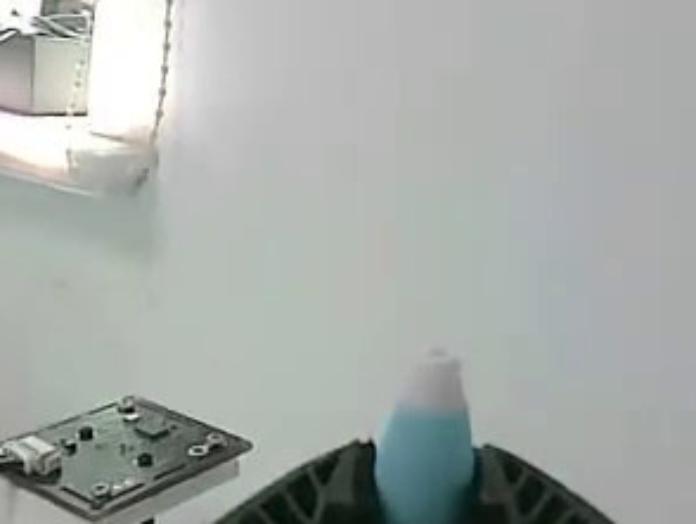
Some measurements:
Estimate the distance that separates the surface at (x=623, y=254) and the surface at (x=121, y=91). (Unit: cm)

32.1 cm

Is the surface at (x=649, y=200) less than 80 cm away from where the picture was taken? Reply YES or NO.

YES

Which is at a greater distance from the camera, the surface at (x=112, y=162) or the surface at (x=623, y=254)?

the surface at (x=112, y=162)

In this picture, how far from the camera is the surface at (x=375, y=382), in cm?

55.1 cm

Does the surface at (x=200, y=302) sit beyond the 100 cm mark from the camera? Reply YES or NO.

NO

Is the surface at (x=121, y=91) further away from the camera than the surface at (x=507, y=209)? Reply YES or NO.

YES

Please give distance of the surface at (x=507, y=209) from the surface at (x=200, y=302). (Unit: cm)

20.6 cm

